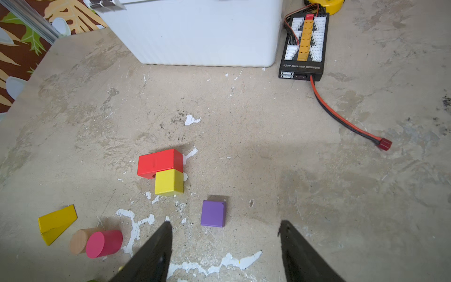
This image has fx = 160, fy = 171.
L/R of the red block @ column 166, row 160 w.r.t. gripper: left
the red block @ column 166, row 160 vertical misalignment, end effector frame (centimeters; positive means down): 4.5
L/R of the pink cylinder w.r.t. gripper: left
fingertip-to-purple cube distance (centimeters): 12.3
